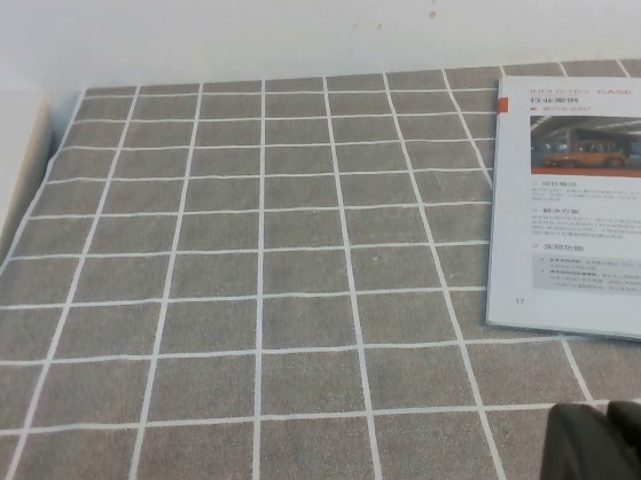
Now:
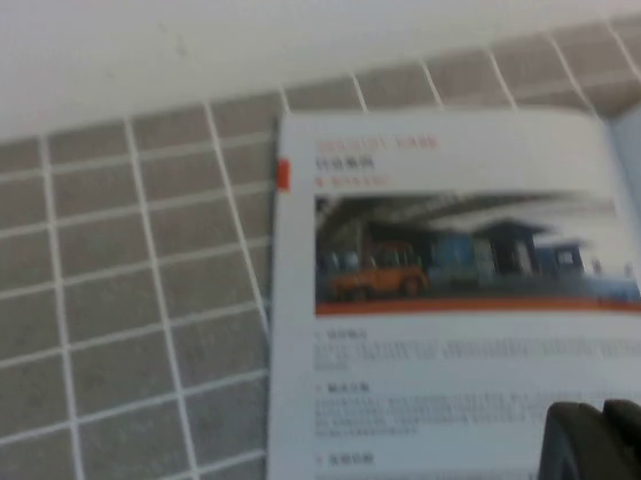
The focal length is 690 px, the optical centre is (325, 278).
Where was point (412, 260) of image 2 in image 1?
[614, 149]
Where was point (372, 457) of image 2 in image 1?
[581, 248]
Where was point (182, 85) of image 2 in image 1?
[432, 35]
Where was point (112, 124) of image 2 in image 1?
[373, 75]
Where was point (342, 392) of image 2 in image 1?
[555, 212]
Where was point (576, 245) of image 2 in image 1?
out of view
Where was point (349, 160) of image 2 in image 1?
[558, 99]
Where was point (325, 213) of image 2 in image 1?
[538, 123]
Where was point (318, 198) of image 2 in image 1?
[532, 116]
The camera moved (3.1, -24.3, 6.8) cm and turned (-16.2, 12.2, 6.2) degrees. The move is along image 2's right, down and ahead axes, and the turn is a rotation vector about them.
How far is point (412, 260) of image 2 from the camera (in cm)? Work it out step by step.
In image 1: (614, 149)
Lens distortion: small
With the camera's turn undone = (614, 149) rotated by (16.2, -12.2, -6.2) degrees = (446, -80)
Disparity in y = -80 - 260 = -340 px
Pixels from centre = -80 - 278 = -358 px
Depth = (focal length * move down - pixels from centre * move ahead) / disparity = (690 * (-24.3) - (-358) * 6.8) / (-340) = (-16767 - (-2434.4)) / (-340) = -14332.6 / (-340) = 42.2 cm
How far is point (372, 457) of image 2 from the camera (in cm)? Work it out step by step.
In image 1: (581, 248)
Lens distortion: small
With the camera's turn undone = (581, 248) rotated by (16.2, -12.2, -6.2) degrees = (418, 31)
Disparity in y = 31 - 457 = -426 px
Pixels from centre = 31 - 278 = -247 px
Depth = (focal length * move down - pixels from centre * move ahead) / disparity = (690 * (-24.3) - (-247) * 6.8) / (-426) = (-16767 - (-1679.6)) / (-426) = -15087.4 / (-426) = 35.4 cm
